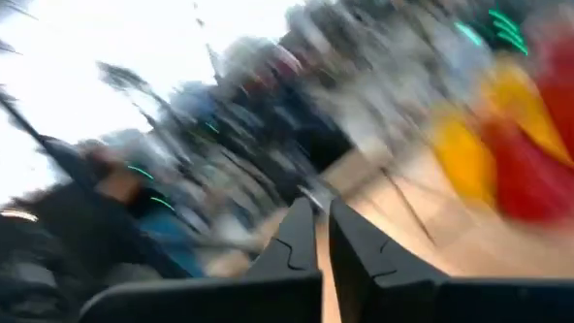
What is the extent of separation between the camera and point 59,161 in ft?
2.21

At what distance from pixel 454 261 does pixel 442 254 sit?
0.02 metres

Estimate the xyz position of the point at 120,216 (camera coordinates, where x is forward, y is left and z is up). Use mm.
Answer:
(717, 378, -125)

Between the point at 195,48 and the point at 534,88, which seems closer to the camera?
the point at 534,88

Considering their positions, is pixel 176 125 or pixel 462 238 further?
pixel 176 125

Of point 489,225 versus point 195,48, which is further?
point 195,48

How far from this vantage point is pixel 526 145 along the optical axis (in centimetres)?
27.5

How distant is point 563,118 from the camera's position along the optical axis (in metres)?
0.27

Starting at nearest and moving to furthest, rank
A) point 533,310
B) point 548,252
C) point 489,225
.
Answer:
point 533,310 → point 548,252 → point 489,225

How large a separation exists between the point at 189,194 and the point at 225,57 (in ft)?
3.53

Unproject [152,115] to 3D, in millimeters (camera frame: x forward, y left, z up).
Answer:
(2350, 998, 340)

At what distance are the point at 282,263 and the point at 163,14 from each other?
2.70 meters

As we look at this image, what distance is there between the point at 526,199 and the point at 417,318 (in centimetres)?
29.6

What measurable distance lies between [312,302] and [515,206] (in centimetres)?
31.3

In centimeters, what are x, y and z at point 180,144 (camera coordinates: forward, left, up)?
(237.3, 79.6, 13.2)

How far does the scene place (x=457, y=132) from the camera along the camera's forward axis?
0.32 meters

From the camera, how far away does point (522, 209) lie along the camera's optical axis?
0.27 meters

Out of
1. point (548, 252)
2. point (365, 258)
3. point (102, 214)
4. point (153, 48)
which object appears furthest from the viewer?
point (153, 48)

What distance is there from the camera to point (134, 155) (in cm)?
226.8

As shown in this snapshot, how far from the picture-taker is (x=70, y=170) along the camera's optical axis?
680 millimetres

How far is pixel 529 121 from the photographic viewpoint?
280mm

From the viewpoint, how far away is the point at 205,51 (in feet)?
7.92

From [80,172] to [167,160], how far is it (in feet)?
5.50
